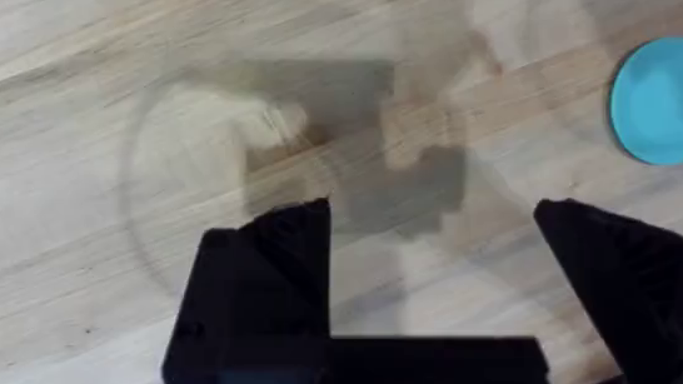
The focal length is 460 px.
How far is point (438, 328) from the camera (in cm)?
42.0
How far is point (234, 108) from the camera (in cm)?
37.8
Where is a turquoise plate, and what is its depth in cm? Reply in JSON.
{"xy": [672, 101], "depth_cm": 41.5}
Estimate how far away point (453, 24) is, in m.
0.39
